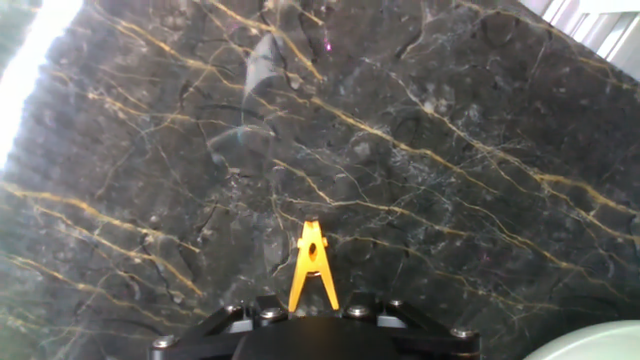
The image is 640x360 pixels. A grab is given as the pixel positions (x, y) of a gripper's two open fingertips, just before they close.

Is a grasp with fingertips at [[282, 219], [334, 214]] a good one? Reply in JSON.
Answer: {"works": false, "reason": "slips"}

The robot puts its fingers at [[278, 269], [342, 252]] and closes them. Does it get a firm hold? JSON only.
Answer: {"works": true}

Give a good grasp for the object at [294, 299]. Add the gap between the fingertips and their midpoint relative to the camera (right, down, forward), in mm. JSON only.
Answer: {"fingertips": [[274, 270], [347, 258]], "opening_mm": 44, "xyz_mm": [-7, 53, 271]}

